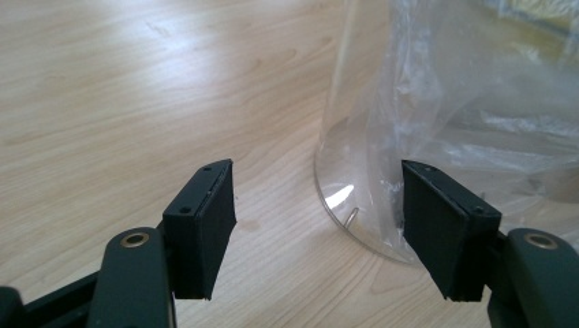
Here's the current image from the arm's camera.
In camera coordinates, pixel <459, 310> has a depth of 18.2 cm.
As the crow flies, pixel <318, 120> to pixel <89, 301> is 21.9 cm.
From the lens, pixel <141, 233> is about 6.9 cm away.
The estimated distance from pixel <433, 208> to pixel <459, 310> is 14.5 cm.
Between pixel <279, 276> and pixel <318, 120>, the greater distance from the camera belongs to pixel <318, 120>.
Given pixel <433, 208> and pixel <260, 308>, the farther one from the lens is pixel <260, 308>.
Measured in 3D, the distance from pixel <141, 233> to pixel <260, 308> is 12.3 cm.
